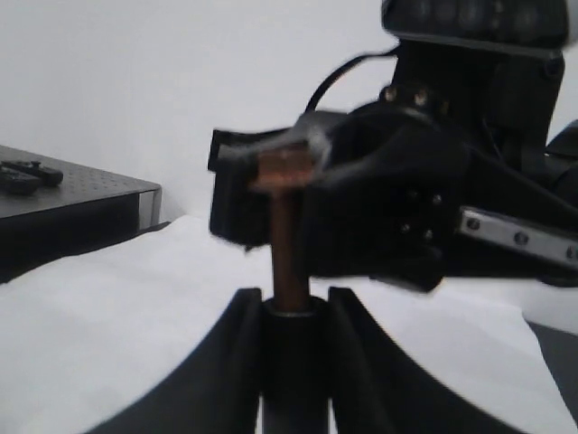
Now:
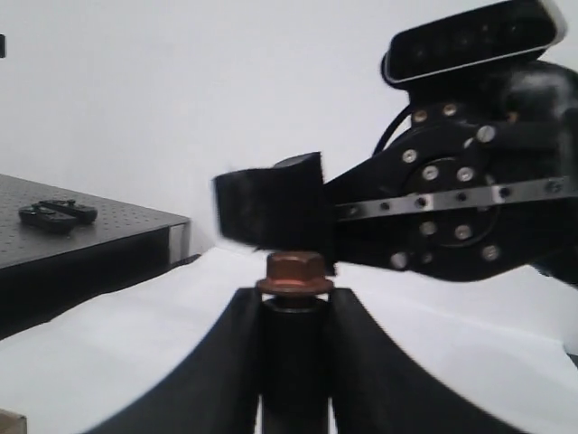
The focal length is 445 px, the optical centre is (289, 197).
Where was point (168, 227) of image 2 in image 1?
[137, 193]
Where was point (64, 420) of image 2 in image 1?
[20, 377]
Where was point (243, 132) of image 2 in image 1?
[217, 98]
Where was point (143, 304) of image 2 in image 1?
[108, 267]
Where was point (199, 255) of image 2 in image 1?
[169, 222]
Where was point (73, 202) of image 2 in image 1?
[38, 163]
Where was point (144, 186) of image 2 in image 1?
[114, 151]
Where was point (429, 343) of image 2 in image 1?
[394, 310]
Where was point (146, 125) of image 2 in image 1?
[116, 87]
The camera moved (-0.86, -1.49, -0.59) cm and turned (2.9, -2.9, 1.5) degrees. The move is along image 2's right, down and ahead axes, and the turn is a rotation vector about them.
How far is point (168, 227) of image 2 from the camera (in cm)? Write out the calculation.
Same point in image 1: (137, 193)
Lens distortion: small
Corrected for the turn = (137, 193) rotated by (-2.9, 2.9, -1.5) degrees = (162, 219)
Parallax in y = 219 - 227 = -8 px, too small to triangulate
Depth by eye ≈ 80.8 cm
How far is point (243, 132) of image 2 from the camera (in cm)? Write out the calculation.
Same point in image 1: (217, 98)
Lens distortion: small
Corrected for the turn = (217, 98) rotated by (-2.9, 2.9, -1.5) degrees = (238, 124)
Parallax in y = 124 - 132 = -8 px, too small to triangulate
Depth by eye ≈ 81.2 cm
